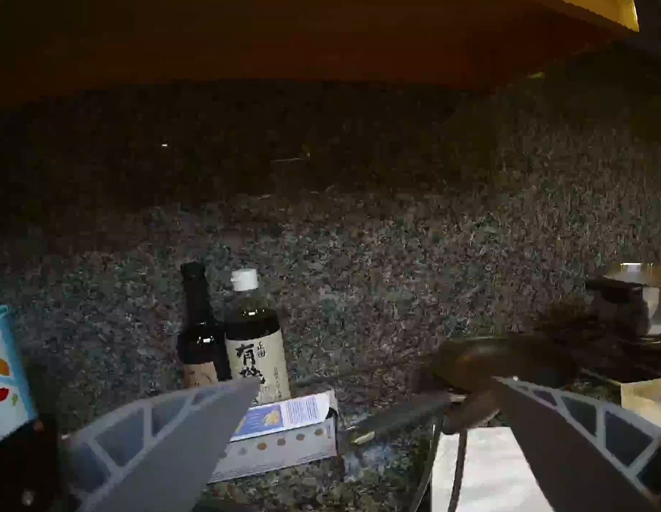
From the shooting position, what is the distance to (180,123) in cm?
47.4

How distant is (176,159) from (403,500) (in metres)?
0.48

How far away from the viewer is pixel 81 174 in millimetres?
447

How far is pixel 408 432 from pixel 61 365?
0.48 meters

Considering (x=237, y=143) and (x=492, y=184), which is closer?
(x=237, y=143)

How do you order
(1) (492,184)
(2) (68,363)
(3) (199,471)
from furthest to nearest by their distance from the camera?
(1) (492,184)
(2) (68,363)
(3) (199,471)

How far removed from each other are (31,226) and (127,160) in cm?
15.7

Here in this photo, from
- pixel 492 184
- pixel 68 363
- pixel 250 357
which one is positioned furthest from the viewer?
pixel 492 184

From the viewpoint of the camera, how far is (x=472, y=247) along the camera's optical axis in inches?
23.83

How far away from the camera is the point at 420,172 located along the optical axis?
567 millimetres

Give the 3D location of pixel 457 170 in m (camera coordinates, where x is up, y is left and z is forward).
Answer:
(0.149, -0.213, 0.583)

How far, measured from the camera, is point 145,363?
1.603 ft

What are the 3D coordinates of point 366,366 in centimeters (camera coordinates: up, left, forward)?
(-18.5, -5.9, 57.5)

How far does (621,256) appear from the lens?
71.7 cm

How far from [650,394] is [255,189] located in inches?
23.66

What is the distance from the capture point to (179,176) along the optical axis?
0.48 meters

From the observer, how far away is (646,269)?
0.53 m

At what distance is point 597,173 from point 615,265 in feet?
0.77

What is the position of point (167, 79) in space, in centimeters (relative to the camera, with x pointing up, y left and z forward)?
(22.9, 21.3, 45.1)

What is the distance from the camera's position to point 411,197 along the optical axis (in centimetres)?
56.7

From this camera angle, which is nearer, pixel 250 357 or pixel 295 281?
pixel 250 357

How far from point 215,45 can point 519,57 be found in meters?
0.41

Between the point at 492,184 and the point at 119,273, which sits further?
the point at 492,184
